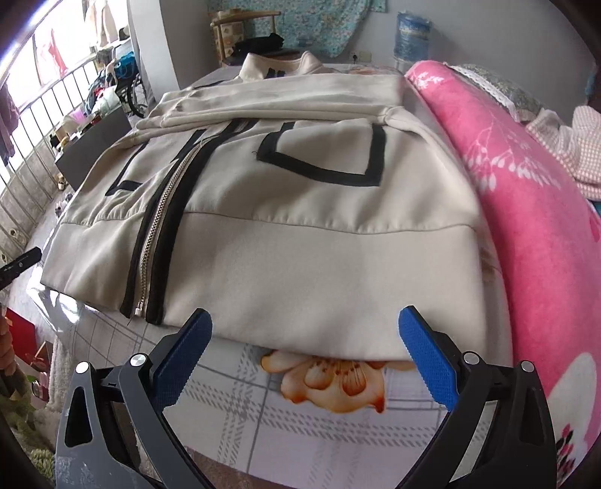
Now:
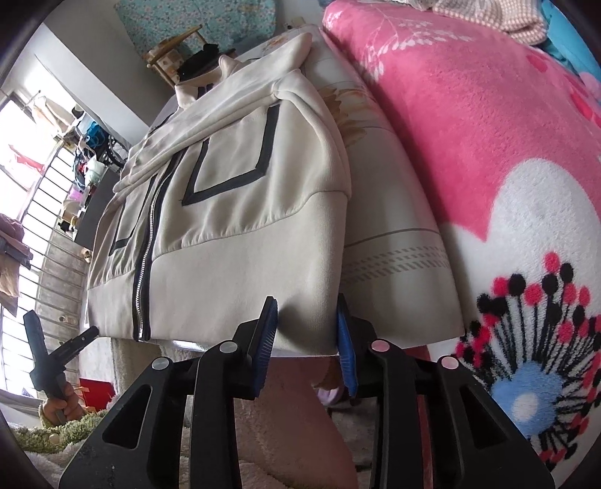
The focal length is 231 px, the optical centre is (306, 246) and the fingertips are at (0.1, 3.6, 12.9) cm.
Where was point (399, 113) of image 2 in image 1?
[506, 247]
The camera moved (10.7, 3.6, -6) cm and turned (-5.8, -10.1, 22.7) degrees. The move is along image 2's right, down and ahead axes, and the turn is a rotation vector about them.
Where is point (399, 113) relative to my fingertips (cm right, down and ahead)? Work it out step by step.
In image 1: (506, 247)
Lens distortion: too large to triangulate
Estimated depth ~ 18.8 cm
Right of the camera ~ 9.2 cm
Down from the camera ~ -13.1 cm
Offset = (right, down, depth) - fingertips = (9.2, -13.1, 18.8) - (0.1, 3.6, 12.9) = (9.1, -16.7, 5.9) cm
Between the fingers? no
